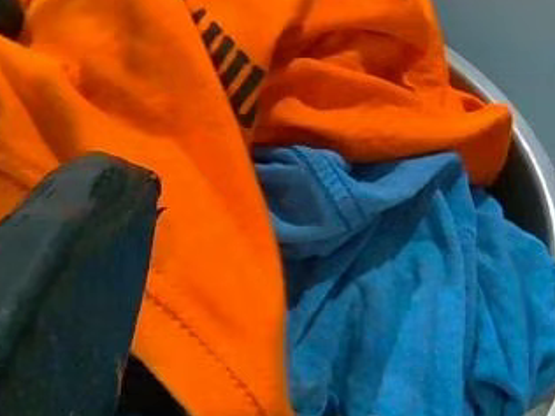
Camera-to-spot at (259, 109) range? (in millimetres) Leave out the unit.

245

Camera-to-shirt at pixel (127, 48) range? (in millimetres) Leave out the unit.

230

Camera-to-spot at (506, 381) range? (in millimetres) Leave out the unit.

263

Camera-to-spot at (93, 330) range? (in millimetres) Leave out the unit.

80

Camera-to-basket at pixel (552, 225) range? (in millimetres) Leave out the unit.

340

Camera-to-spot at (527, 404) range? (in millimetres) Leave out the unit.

272

